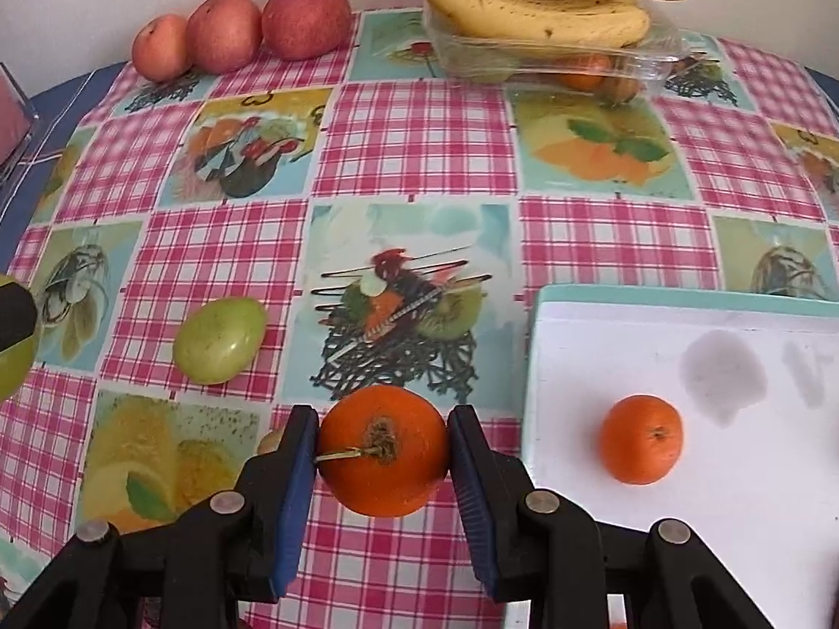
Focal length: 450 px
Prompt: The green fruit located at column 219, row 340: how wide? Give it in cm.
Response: 3.7

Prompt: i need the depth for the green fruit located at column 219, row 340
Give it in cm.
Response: 20.2

